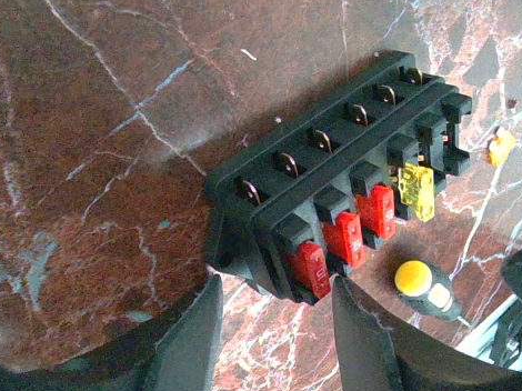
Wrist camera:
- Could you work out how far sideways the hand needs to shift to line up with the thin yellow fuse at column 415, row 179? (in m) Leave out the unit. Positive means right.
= 0.050
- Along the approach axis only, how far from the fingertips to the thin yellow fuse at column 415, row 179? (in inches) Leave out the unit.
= 0.7
